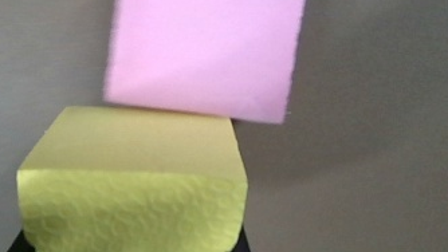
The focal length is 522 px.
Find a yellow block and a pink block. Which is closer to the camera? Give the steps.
Yellow block: pixel (136, 196), depth ≈ 12.9 cm
Pink block: pixel (209, 25), depth ≈ 18.1 cm
Comparison: 12.9 < 18.1
Closer: yellow block
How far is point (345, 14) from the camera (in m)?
0.23
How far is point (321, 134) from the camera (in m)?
0.24
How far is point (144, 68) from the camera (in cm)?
18.5
